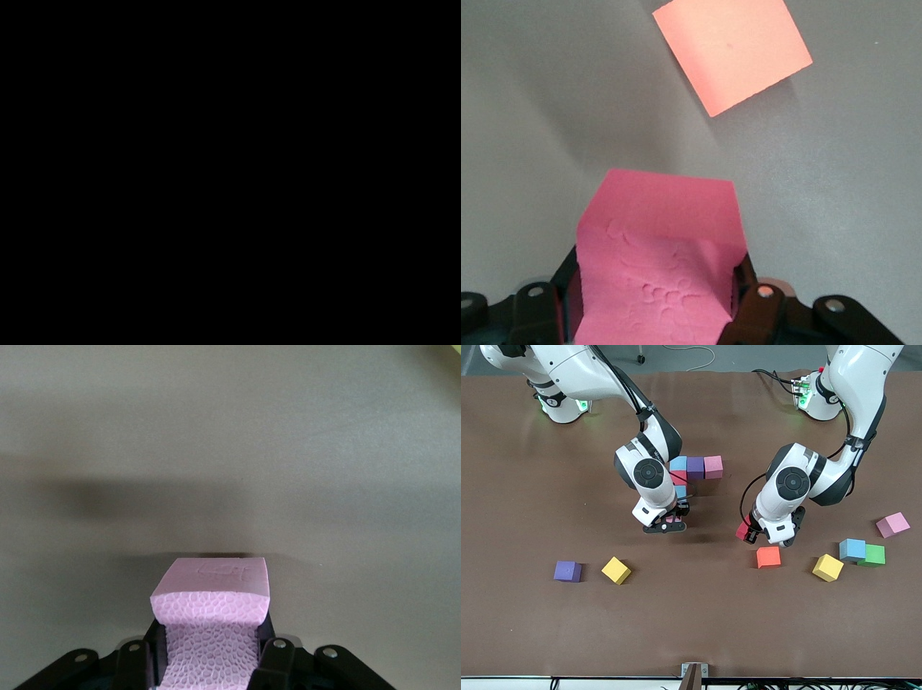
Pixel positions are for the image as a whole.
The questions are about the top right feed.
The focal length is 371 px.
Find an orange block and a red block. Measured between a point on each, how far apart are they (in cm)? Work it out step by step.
Orange block: at (732, 33), depth: about 18.4 cm
Red block: at (661, 217), depth: about 13.8 cm
Offset in the image plane: about 8.7 cm
Depth offset = 18.4 - 13.8 = 4.6 cm
Distance = sqrt(offset in the image plane^2 + depth offset^2) = sqrt(8.7^2 + 4.6^2) = 9.8 cm
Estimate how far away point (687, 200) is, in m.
0.15
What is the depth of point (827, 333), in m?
0.10
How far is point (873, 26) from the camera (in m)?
0.24
